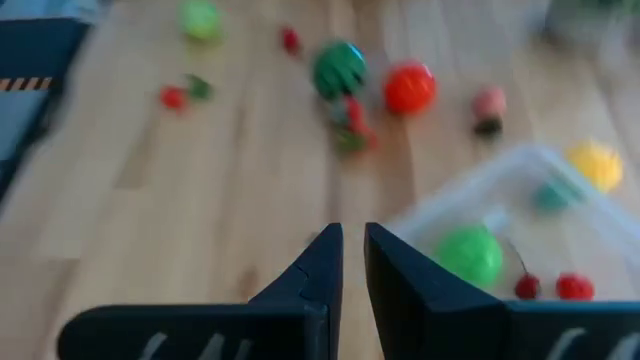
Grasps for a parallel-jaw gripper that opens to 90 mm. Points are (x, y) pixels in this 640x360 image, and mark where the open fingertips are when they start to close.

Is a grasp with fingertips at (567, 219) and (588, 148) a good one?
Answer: Yes

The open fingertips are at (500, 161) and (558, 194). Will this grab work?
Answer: No

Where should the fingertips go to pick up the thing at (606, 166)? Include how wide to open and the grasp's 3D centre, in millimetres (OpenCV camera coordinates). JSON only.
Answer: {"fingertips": [[536, 158], [622, 198]], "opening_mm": 81, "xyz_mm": [249, -4, 313]}

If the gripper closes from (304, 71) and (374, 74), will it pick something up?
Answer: Yes

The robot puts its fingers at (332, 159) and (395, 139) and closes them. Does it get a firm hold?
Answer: No

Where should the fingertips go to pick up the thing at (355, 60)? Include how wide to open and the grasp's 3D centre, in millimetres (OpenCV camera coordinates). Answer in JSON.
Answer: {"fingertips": [[307, 85], [368, 69]], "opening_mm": 70, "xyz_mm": [16, -112, 349]}

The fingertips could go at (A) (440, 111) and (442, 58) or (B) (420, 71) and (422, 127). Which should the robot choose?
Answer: B

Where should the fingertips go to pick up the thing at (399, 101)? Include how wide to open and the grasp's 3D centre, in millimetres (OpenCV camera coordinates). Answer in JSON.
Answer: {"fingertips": [[373, 88], [440, 106]], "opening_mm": 75, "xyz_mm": [91, -92, 354]}

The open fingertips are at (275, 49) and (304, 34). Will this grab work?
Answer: Yes

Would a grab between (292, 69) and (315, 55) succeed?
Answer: No

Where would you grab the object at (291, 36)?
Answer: [[269, 54], [307, 29]]

